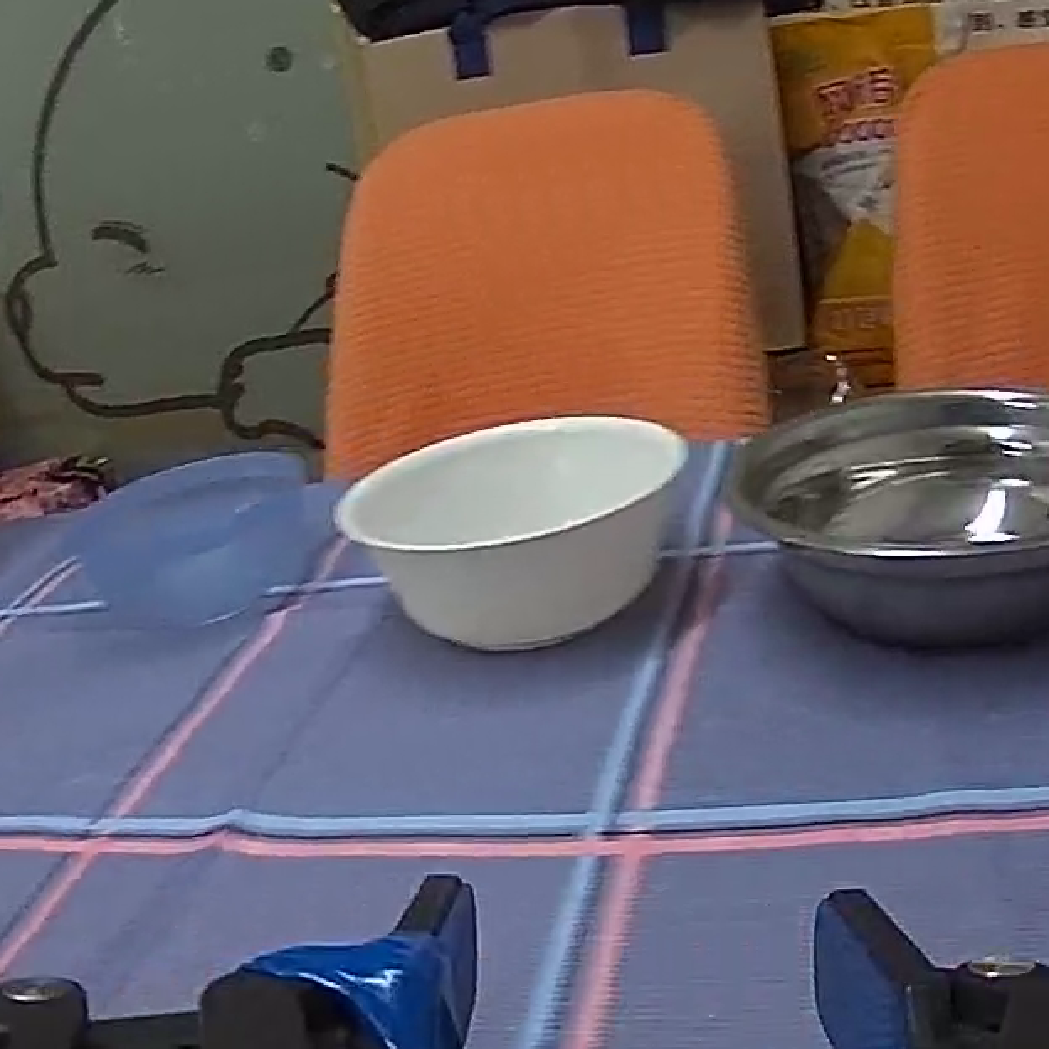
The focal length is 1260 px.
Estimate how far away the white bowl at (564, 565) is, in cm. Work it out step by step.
True span ≈ 8.9 cm
Opposite edges: (377, 564), (666, 507)
Span in the image = √((666 - 377)² + (564 - 507)²) = 295 px
Distance from the camera = focal length · true span / span in the image = 1260 · 8.9 / 295 = 38.0 cm
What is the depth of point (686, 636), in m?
0.392
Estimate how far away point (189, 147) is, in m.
1.480
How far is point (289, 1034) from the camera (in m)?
0.083
